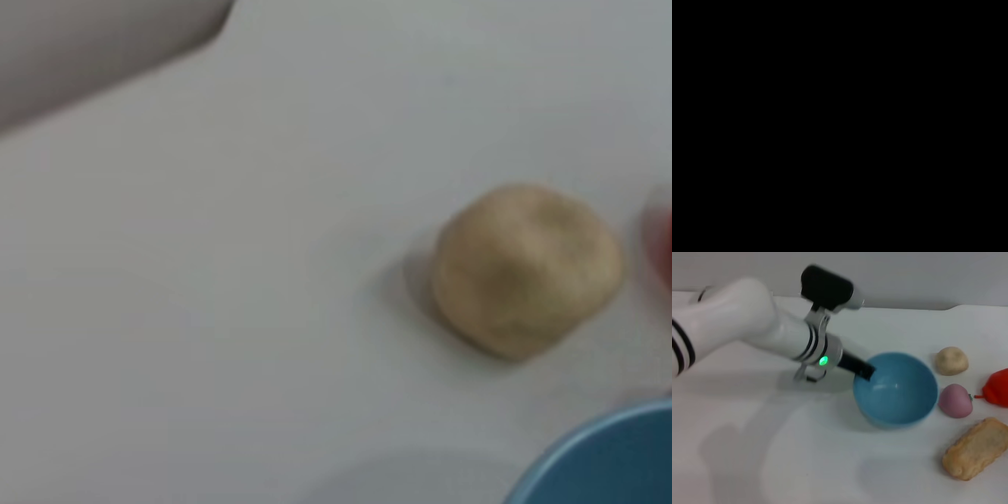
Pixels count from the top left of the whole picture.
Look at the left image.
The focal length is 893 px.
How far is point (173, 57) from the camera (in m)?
0.43
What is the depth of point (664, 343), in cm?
34.2
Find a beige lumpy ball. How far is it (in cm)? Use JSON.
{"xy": [527, 269], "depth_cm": 29.6}
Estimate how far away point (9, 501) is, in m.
0.26
